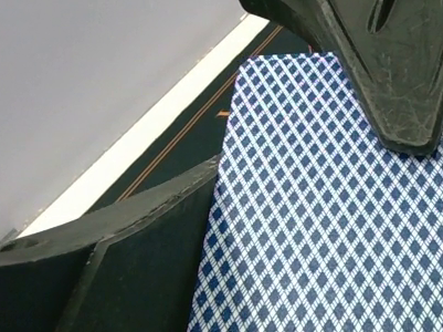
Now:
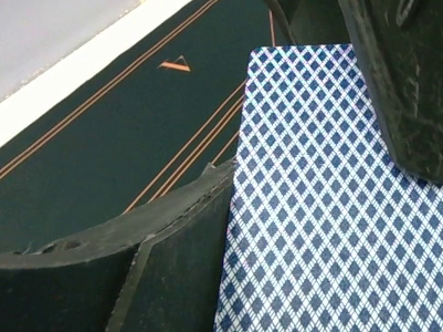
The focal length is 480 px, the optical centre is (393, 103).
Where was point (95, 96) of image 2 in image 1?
[164, 151]
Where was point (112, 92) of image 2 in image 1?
[177, 145]
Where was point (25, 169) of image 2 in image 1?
hidden
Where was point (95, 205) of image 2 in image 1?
hidden
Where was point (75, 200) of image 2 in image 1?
hidden
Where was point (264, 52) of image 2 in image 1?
[241, 63]
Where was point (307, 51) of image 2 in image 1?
[277, 56]
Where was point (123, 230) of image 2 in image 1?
on the gripper
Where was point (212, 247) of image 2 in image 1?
on the gripper
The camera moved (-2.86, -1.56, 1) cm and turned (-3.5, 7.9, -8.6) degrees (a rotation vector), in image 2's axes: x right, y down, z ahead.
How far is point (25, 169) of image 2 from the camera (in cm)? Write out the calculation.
Same point in image 1: hidden, so can't triangulate
Estimated depth ≈ 44.8 cm
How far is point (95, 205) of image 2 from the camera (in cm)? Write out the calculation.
Same point in image 1: hidden, so can't triangulate
Estimated depth ≈ 40.8 cm
